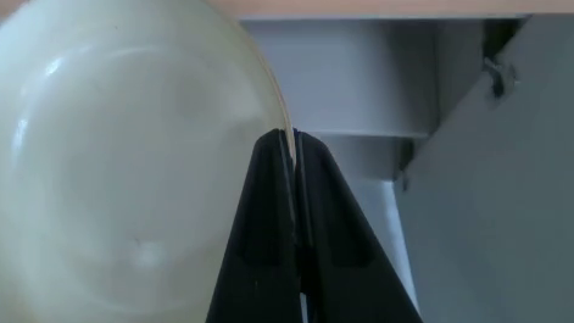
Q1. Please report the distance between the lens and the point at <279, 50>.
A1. Roughly 0.613m.

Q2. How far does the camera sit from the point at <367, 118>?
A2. Roughly 0.578m.

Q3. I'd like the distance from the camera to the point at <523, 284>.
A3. Roughly 0.343m.

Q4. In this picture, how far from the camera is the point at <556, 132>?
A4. Roughly 0.278m.

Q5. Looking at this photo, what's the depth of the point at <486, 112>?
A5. Roughly 0.387m.

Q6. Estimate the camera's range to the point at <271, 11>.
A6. Roughly 0.233m.

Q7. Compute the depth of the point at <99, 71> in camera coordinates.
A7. Roughly 0.166m.

